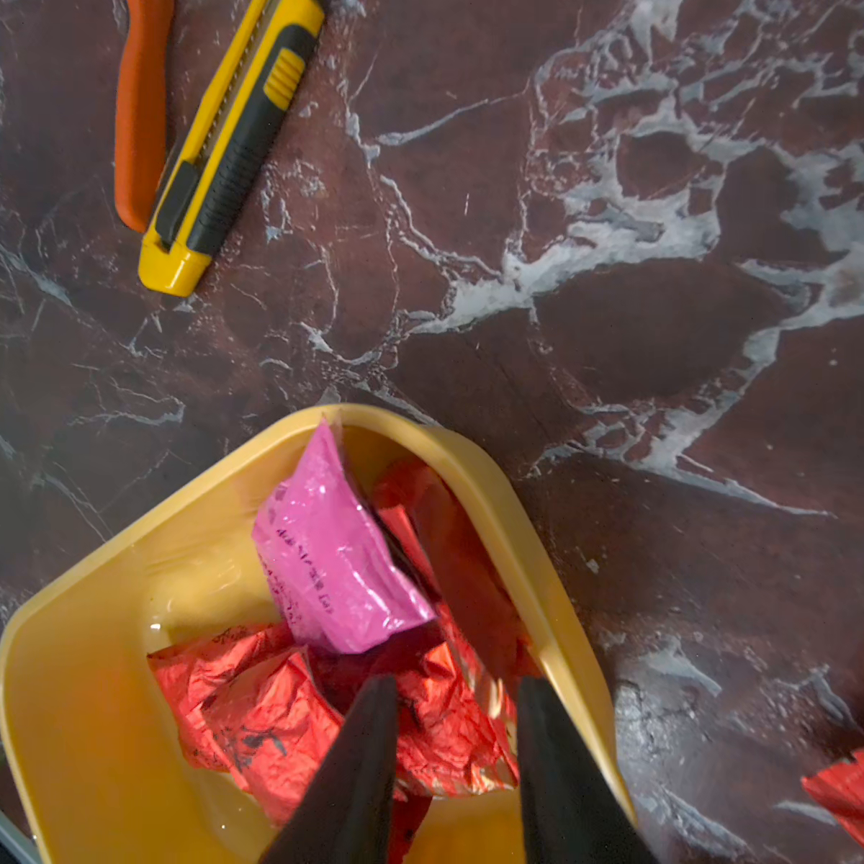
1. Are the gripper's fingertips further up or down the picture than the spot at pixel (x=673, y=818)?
up
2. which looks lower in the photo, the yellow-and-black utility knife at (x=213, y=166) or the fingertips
the fingertips
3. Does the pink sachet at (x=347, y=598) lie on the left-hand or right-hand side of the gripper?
left
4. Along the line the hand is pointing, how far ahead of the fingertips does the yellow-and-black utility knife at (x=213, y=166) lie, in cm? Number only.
16.6
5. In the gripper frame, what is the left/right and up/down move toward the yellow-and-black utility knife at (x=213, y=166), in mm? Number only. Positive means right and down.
[-103, -87]
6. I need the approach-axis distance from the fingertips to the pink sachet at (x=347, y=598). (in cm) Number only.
3.4
